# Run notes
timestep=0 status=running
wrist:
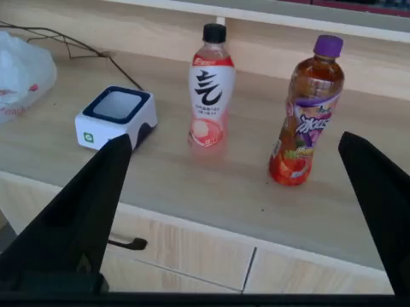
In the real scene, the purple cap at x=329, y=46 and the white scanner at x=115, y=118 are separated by 0.318 m, point to point.
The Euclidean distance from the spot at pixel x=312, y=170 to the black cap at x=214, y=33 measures 0.268 m.
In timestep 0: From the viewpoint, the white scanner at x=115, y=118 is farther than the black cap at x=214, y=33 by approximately 0.101 m.
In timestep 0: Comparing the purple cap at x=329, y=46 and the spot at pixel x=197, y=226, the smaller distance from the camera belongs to the purple cap at x=329, y=46.
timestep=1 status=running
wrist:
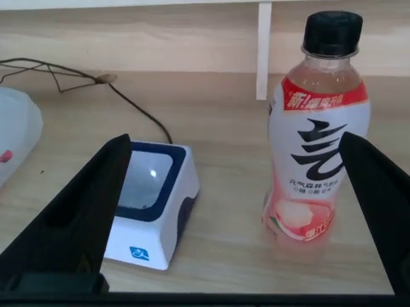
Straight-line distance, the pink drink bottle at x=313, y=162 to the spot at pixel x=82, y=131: 0.388 m.
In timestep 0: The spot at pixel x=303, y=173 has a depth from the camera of 0.418 m.
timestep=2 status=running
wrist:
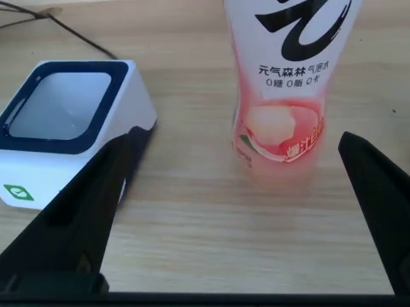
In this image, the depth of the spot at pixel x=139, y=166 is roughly 0.240 m.
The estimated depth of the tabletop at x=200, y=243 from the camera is 0.191 m.
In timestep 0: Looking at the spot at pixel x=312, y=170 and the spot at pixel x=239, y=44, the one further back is the spot at pixel x=239, y=44.
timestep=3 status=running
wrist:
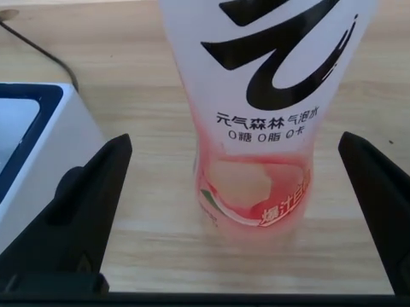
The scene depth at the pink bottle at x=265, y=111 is 0.084 m.
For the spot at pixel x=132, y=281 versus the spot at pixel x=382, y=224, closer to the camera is the spot at pixel x=382, y=224.
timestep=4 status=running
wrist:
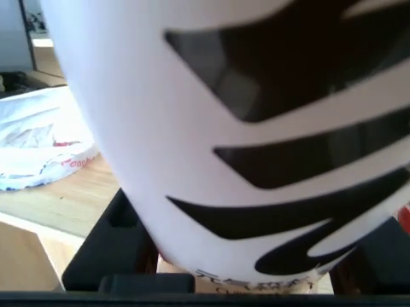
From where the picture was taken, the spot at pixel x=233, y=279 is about 0.076 m away.
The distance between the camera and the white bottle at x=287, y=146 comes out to 0.043 m.
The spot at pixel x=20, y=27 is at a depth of 0.731 m.
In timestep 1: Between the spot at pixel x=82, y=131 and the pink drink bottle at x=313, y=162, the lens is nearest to the pink drink bottle at x=313, y=162.
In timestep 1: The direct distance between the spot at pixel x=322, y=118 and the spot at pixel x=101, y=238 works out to 0.129 m.
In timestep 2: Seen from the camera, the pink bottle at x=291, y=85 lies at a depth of 0.140 m.
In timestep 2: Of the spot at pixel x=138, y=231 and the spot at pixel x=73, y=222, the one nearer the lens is the spot at pixel x=73, y=222.
